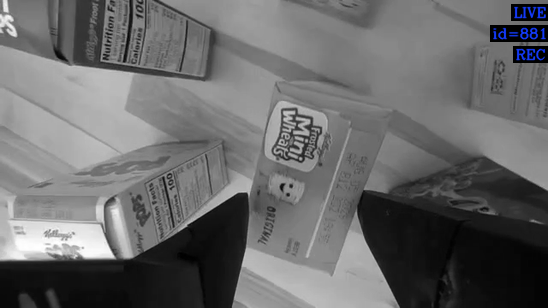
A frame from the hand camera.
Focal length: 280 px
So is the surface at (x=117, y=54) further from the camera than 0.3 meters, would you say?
No.
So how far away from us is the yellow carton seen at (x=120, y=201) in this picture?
~0.134 meters.
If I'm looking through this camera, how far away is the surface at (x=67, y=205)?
~0.135 meters.
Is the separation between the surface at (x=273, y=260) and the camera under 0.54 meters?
Yes.
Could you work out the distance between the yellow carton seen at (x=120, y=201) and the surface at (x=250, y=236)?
~0.069 meters.
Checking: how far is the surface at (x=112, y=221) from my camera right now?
~0.133 meters.
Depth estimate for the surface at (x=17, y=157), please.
~0.316 meters.
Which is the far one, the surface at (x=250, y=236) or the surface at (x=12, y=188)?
The surface at (x=12, y=188).
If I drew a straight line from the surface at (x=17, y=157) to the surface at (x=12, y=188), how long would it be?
~0.047 meters.
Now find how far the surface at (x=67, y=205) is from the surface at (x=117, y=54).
~0.078 meters.
